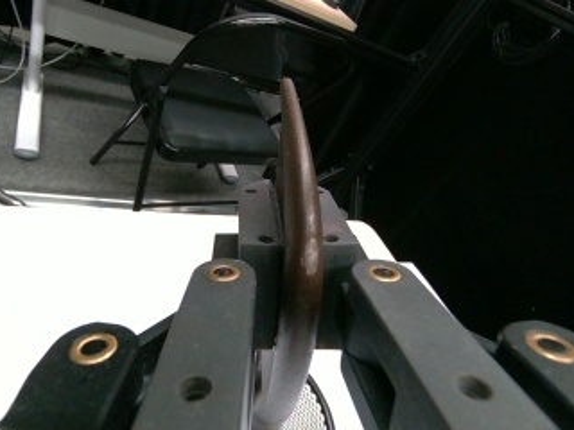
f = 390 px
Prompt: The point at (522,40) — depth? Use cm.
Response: 110.5 centimeters

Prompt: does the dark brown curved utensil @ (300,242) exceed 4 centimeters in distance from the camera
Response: yep

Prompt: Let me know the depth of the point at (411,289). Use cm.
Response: 7.4 centimeters

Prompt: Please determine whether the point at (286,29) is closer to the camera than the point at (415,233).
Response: yep

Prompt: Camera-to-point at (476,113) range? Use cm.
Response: 121.5 centimeters

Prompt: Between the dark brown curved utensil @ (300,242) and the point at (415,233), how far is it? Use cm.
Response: 137.6 centimeters

